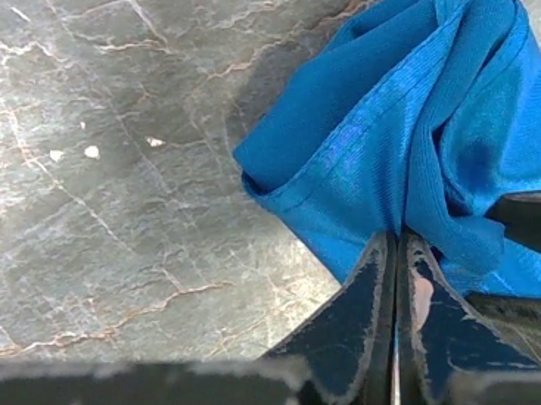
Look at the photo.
What depth does the camera see the napkin near (420, 122) at?
a. 0.086 m
b. 0.138 m
b.
Depth check: is the spot at pixel (429, 124) in front of the spot at pixel (161, 186) from the camera's point of view?
a. Yes
b. No
a.
How far is the napkin near (420, 122) to the spot at pixel (507, 131)?
a. 0.031 m
b. 0.074 m
c. 0.048 m
a.
What distance is there between the spot at pixel (386, 115) and the spot at pixel (30, 27)?
a. 0.078 m
b. 0.045 m
c. 0.026 m
d. 0.015 m
a.
Is it the case that the spot at pixel (350, 320) lies farther from the camera than the spot at pixel (507, 131)?
a. No
b. Yes
a.
